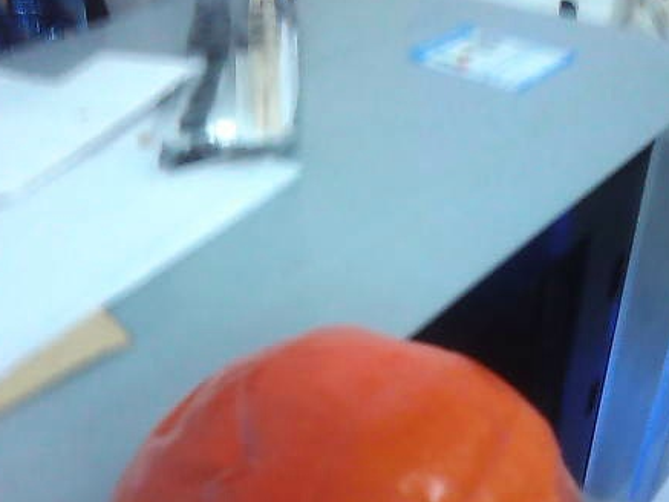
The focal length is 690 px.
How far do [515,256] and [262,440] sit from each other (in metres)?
0.136

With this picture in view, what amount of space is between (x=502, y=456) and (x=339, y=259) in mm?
124

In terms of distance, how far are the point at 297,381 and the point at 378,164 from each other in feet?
0.537

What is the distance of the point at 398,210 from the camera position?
0.224 metres

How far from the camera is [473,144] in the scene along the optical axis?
25.5 cm

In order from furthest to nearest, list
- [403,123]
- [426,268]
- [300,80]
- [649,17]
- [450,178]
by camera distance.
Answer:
1. [649,17]
2. [300,80]
3. [403,123]
4. [450,178]
5. [426,268]

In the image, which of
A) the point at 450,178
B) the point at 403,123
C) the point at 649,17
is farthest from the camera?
the point at 649,17

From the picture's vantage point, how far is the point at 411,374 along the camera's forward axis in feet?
0.309

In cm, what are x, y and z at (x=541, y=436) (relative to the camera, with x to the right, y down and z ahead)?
(2.9, 2.6, 9.4)

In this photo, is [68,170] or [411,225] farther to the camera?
[68,170]

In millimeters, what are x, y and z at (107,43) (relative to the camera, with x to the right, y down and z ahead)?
(-110, -101, 364)

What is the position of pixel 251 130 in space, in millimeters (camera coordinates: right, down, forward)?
(-29, -43, 259)

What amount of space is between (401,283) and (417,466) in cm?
11.5

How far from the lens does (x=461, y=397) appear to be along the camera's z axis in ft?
0.301

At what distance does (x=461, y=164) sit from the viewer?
244mm

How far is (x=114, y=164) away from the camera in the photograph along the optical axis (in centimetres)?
25.6

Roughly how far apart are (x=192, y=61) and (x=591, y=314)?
0.686 ft

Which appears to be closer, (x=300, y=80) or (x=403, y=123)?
(x=403, y=123)

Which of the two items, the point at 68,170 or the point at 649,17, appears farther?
the point at 649,17

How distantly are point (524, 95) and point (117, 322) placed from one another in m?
0.185

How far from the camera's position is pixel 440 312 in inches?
7.25

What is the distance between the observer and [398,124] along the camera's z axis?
0.893 feet

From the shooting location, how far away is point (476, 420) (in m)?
0.089
